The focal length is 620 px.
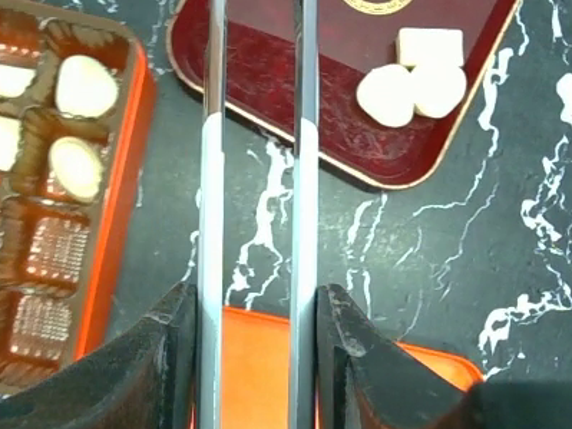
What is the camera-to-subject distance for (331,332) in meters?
0.109

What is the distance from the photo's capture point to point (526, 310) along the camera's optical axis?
37.1 centimetres

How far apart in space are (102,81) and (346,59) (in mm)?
139

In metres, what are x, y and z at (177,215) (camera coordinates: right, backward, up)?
(-0.062, -0.354, -0.001)

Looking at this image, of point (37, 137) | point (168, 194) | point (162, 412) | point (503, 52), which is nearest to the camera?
point (162, 412)

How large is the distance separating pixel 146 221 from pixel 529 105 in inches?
9.42

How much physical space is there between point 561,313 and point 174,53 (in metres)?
0.273

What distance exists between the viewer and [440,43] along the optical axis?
354mm

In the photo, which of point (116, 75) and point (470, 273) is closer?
point (116, 75)

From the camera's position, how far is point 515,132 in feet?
1.234

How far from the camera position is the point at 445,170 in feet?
1.216

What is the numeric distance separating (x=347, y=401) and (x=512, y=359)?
318 millimetres

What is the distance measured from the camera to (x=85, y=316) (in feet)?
0.951

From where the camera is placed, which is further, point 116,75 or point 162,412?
point 116,75

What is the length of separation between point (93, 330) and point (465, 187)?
225 millimetres

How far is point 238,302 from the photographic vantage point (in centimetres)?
35.5

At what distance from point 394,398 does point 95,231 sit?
0.770ft

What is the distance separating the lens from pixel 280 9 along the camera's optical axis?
1.191 ft

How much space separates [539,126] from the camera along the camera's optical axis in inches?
14.87

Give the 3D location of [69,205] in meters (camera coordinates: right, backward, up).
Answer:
(-0.112, -0.321, 0.004)

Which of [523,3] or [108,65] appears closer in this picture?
[108,65]

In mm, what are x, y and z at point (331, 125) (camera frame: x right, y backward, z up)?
(27, -363, 52)

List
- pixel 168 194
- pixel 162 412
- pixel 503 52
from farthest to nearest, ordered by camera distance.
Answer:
1. pixel 503 52
2. pixel 168 194
3. pixel 162 412
